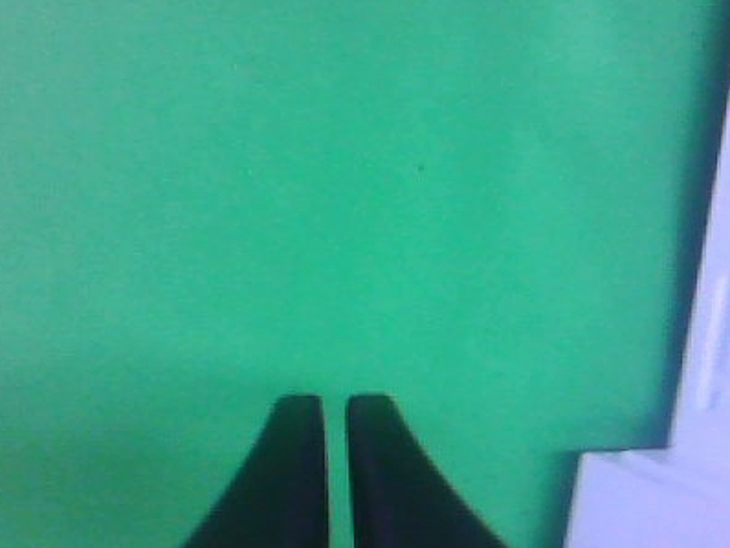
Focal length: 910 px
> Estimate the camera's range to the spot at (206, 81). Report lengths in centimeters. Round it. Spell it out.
twenty-two centimetres
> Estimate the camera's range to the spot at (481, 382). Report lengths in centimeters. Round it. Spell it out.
twenty-eight centimetres
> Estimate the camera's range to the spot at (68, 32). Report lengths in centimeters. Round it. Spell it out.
twenty centimetres
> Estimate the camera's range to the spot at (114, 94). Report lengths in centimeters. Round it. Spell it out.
twenty-one centimetres
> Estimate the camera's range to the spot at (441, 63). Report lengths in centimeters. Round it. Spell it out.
twenty-five centimetres
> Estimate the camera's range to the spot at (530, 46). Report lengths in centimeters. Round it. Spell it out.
twenty-seven centimetres
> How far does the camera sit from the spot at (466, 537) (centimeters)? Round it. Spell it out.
nine centimetres
